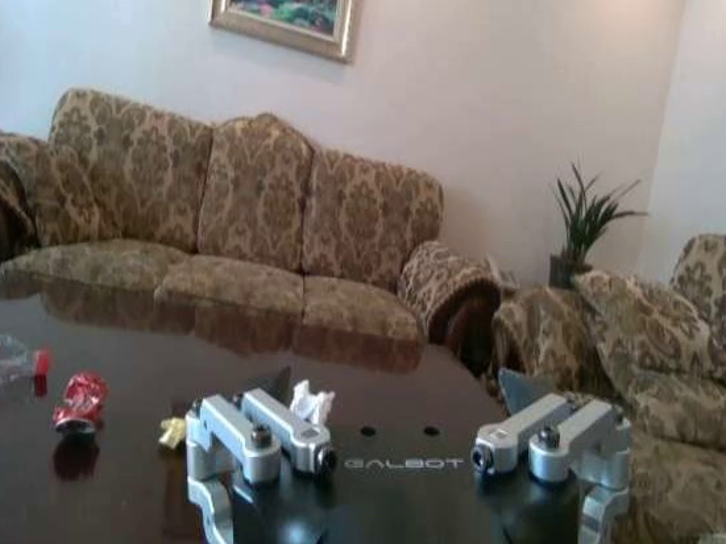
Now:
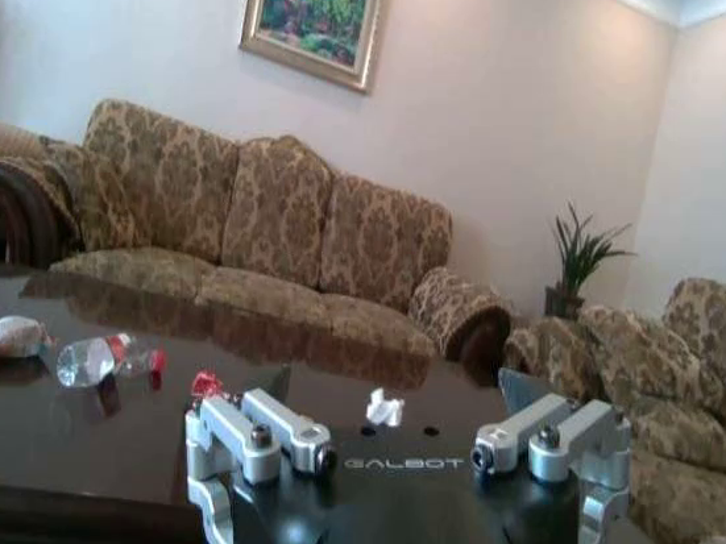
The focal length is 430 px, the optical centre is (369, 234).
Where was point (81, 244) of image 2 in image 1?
[35, 240]
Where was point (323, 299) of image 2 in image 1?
[303, 282]
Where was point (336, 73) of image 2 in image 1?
[314, 43]
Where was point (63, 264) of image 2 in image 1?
[14, 261]
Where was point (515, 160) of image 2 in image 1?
[512, 121]
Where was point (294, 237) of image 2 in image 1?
[272, 219]
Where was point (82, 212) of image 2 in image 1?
[36, 206]
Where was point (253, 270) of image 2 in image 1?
[230, 257]
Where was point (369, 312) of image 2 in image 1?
[350, 293]
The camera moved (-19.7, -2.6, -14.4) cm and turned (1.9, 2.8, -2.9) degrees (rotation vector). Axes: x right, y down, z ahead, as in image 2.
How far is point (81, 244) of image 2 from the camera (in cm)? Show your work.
Match in image 1: (35, 240)
Lens distortion: small
Corrected for the turn = (35, 240) rotated by (-1.9, -2.8, 2.9) degrees = (0, 237)
Parallax in x = 0 - 81 = -81 px
Pixels from centre = 0 - 369 = -369 px
Depth = (focal length * move right - pixels from centre * move ahead) / parallax = (430 * (-19.7) - (-369) * (-14.4)) / (-81) = (-8471 - 5313.6) / (-81) = -13784.6 / (-81) = 170.2 cm
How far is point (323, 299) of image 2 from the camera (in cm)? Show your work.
Match in image 1: (303, 282)
Lens distortion: small, but non-square pixels can throw off triangulation
Depth by eye: about 220.6 cm
